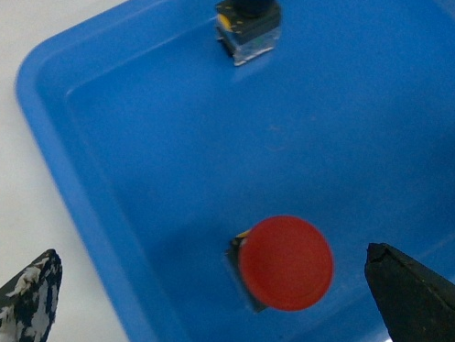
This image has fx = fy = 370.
How much distance lies between the shallow blue plastic box at <113, 215> and the red-capped push button at <286, 263>, point to point? Report lengths in centimetres. Round it.
12 centimeters
In the real world, how wide is the red-capped push button at <286, 263>? Report lengths in centimetres. Round it.
4 centimeters
How far is the shallow blue plastic box at <113, 215> from me, looking through this camera? Report lengths in centimetres. Round it.
23 centimeters
The red-capped push button at <286, 263> — depth? Report lengths in centimetres. Round it.
15 centimeters
